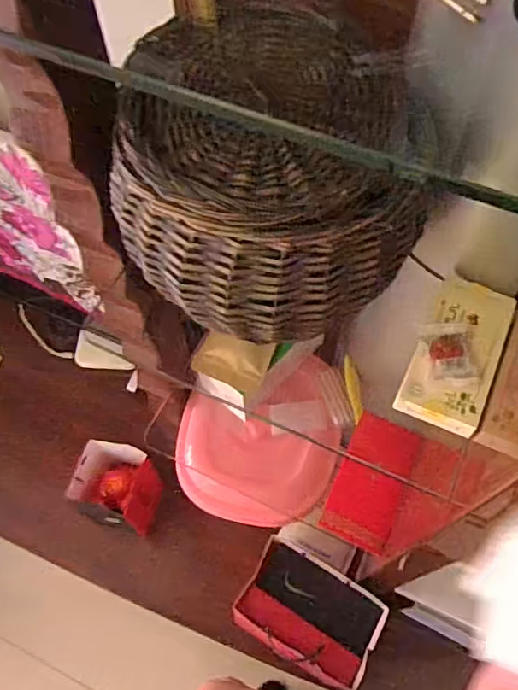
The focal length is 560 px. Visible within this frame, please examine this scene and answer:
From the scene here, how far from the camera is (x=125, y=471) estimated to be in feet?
3.14

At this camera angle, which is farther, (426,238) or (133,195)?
(426,238)

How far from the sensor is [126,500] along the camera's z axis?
38.31 inches

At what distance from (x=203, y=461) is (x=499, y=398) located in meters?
0.51

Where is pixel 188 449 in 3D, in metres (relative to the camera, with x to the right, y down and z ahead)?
(-0.112, 0.166, 0.884)

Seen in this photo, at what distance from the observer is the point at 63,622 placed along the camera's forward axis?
1463mm

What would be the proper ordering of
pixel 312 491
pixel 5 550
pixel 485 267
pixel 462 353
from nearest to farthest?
1. pixel 462 353
2. pixel 485 267
3. pixel 312 491
4. pixel 5 550

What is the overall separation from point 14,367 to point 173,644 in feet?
3.10

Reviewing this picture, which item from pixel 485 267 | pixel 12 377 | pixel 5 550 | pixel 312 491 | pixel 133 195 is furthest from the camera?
pixel 5 550

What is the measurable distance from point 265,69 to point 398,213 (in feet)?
0.53

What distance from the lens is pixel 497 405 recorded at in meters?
0.48

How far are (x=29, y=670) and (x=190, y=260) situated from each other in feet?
4.72

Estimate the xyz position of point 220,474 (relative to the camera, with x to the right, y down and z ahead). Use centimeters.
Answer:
(-6.0, 20.2, 86.5)

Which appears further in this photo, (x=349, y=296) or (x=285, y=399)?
(x=285, y=399)

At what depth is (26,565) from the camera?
4.571ft

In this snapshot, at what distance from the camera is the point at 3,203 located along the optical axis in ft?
2.91

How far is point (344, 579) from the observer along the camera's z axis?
2.552ft

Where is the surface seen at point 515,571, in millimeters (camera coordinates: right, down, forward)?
(113, 99, 241)

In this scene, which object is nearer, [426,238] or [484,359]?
[484,359]

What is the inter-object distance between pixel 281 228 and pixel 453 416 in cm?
22.3

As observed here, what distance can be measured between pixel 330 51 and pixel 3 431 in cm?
104.6

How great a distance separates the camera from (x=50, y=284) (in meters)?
1.05

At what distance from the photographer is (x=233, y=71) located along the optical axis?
1.458ft
